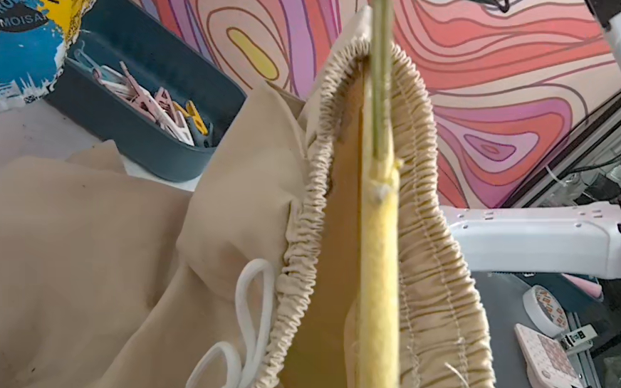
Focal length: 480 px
Which one is farther, camera-wise: point column 176, row 153 or point column 8, row 184?
Point column 176, row 153.
the depth at point column 172, row 258?
33.2 cm.
I need to know which of point column 465, row 18 and point column 576, row 368 is farther from the camera.
Point column 576, row 368.
What's the depth of point column 228, row 36 in this frame?
75.0 cm.
Say the depth of point column 135, row 95.
59.5 cm.
